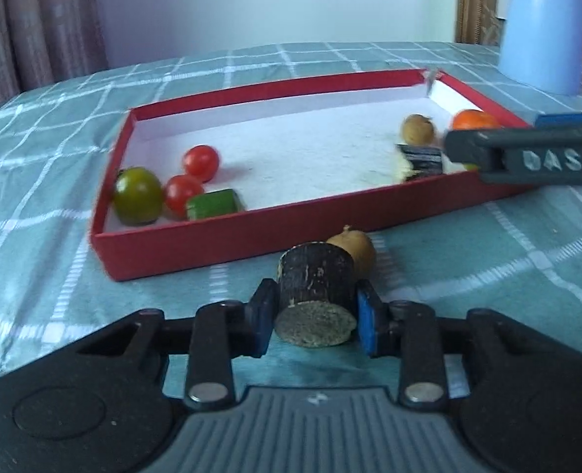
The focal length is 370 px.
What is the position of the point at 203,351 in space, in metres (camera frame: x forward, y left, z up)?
(0.080, 0.020, -0.027)

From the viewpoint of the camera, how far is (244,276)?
0.637ft

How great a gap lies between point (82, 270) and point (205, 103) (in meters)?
0.196

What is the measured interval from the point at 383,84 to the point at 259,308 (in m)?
0.320

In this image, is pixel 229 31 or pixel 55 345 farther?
pixel 229 31

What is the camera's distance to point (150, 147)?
12.19 inches

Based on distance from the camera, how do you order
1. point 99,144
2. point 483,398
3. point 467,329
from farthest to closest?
point 99,144
point 467,329
point 483,398

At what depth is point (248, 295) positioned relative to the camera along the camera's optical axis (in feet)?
0.607

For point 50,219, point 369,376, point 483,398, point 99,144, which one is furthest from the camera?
point 99,144

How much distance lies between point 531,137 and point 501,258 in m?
0.088

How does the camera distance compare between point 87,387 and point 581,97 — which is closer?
point 87,387

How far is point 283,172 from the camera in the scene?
267 mm

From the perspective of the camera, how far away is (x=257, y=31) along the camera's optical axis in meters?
1.069

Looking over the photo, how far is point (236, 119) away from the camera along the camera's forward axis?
33.5 centimetres

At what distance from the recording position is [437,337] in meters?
0.082

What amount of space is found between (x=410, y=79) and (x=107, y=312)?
361mm

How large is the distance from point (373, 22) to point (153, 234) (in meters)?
1.117

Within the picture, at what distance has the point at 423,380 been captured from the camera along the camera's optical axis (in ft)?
0.216

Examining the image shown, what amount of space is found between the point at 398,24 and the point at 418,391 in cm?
120.5

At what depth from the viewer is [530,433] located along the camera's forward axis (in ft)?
0.147

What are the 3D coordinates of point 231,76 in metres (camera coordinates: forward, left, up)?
(0.477, 0.086, 0.221)

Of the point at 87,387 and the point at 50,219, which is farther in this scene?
the point at 50,219

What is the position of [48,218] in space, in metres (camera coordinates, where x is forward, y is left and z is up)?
(0.238, 0.186, 0.008)
